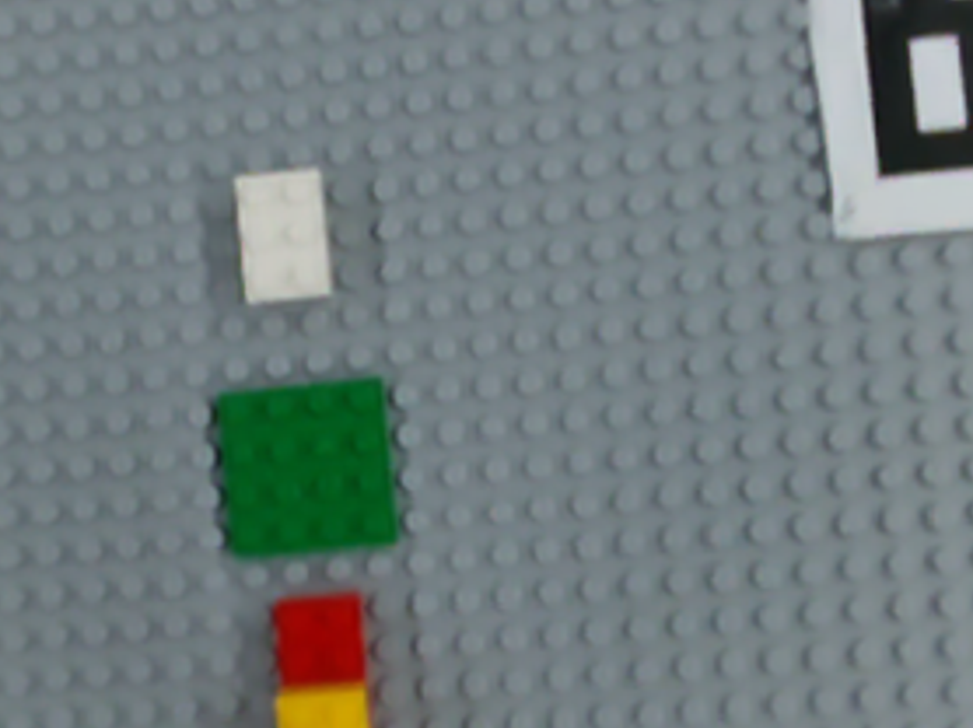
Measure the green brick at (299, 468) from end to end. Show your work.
Real size ≈ 3.2 cm
Edge pixels: (224, 475), (391, 460)
Apparent size = sqrt((391 - 224)^2 + (475 - 460)^2) = 168 px
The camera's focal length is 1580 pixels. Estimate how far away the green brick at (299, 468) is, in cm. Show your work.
Depth = focal length * real size / apparent size = 1580 * 3.2 / 168 = 30.1 cm
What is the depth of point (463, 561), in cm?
29.7
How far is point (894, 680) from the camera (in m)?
0.291
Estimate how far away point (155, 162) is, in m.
0.306
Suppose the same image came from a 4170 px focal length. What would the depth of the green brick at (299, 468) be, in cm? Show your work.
Depth = focal length * real size / apparent size = 4170 * 3.2 / 168 = 79.4 cm
